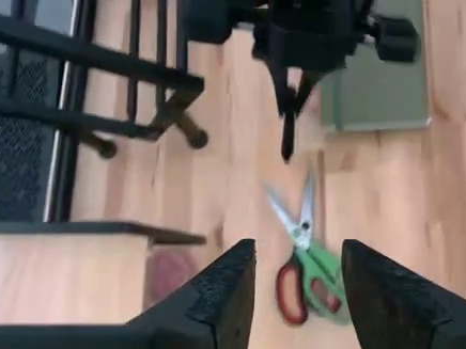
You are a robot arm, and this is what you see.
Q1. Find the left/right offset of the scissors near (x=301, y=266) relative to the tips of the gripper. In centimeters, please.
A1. Roughly 2.7cm right for the scissors near (x=301, y=266).

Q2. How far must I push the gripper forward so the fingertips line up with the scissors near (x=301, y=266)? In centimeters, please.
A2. 26.3cm or so.

